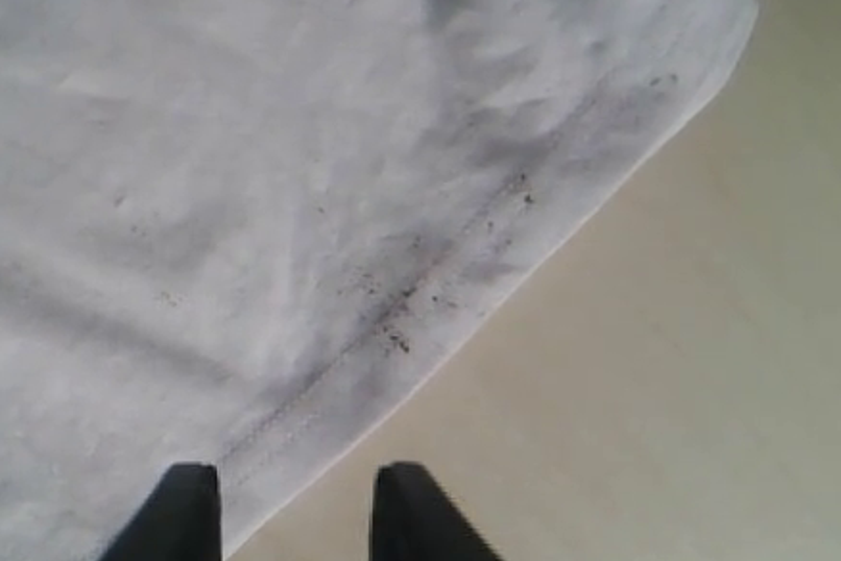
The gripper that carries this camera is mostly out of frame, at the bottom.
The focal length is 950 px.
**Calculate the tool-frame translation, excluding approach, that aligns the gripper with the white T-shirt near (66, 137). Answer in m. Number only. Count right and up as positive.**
(-0.055, 0.023)

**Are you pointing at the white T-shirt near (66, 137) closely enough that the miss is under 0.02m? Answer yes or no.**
No.

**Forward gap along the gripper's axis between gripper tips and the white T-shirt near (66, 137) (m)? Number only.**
0.127

